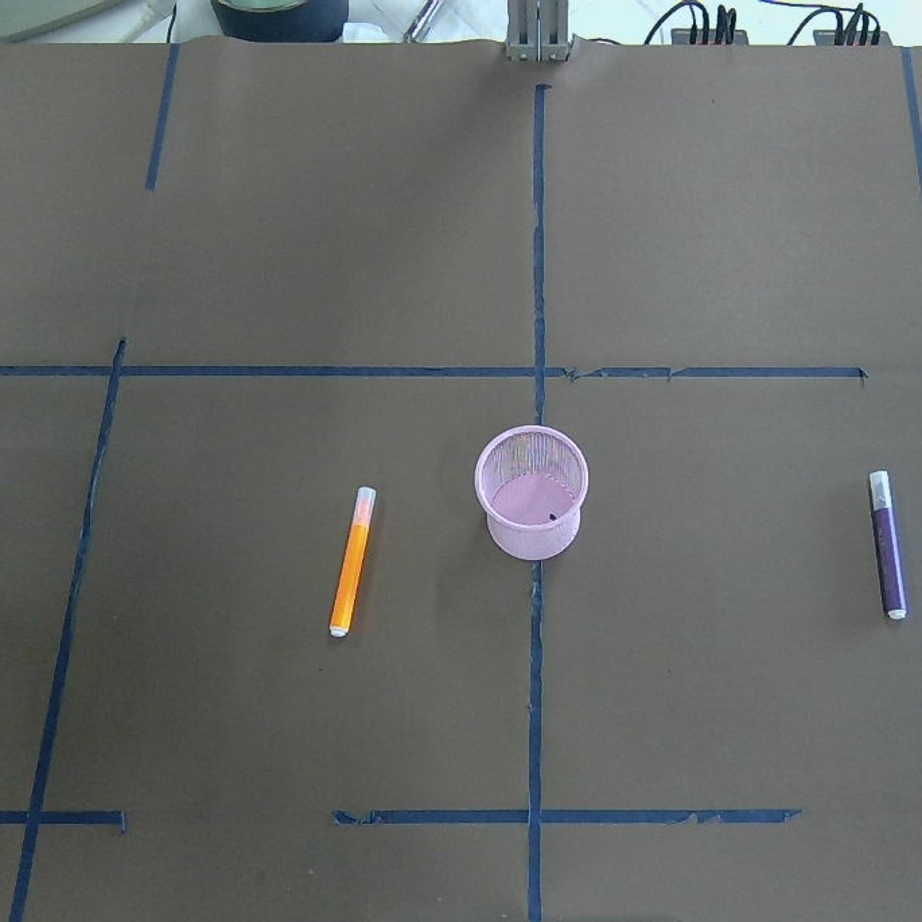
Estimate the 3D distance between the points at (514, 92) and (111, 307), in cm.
47.5
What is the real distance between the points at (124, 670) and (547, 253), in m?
0.55
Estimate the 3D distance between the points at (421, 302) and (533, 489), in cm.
22.7
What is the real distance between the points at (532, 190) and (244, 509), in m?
0.43
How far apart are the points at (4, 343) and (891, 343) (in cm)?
85.2
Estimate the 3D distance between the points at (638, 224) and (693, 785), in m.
0.55
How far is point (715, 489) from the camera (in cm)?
85.7
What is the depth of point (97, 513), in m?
0.85
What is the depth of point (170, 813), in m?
0.75
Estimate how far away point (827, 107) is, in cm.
102.0
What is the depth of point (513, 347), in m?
0.91
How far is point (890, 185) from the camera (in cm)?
98.0
